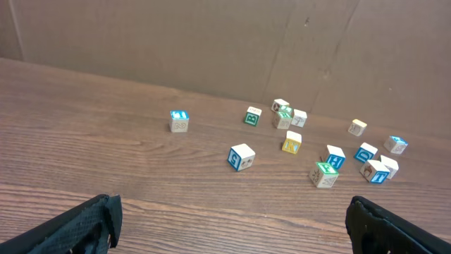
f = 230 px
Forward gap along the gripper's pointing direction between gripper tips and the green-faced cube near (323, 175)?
22.9cm ahead.

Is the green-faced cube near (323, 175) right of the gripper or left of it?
It's right for the green-faced cube near (323, 175).

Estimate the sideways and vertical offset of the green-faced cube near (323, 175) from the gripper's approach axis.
Shift 15.8cm to the right and 16.1cm down.

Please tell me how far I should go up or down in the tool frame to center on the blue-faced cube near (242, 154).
Move 12.8cm down.

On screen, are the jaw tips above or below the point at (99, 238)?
The jaw tips appear above the point at (99, 238) in the shot.

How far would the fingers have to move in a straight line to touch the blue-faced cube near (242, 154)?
About 27.3cm from the blue-faced cube near (242, 154).

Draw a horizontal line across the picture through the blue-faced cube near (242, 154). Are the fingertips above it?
No.

